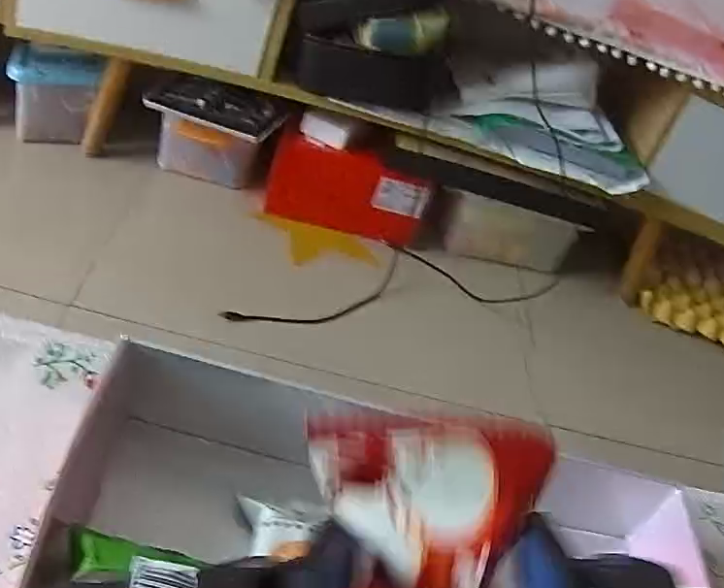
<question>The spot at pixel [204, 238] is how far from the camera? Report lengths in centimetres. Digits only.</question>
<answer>93.7</answer>
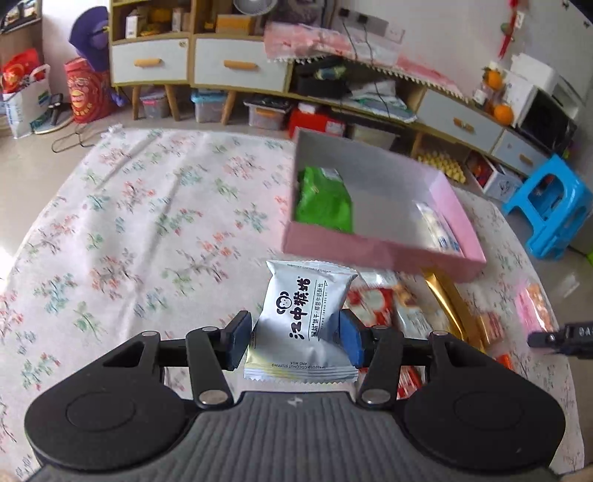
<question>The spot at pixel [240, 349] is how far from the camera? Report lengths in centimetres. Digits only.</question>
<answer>10.7</answer>
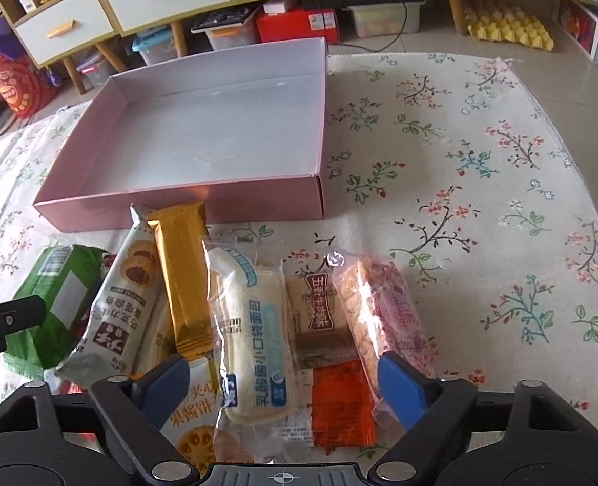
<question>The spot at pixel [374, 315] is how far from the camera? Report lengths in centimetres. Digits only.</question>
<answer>18.3</answer>
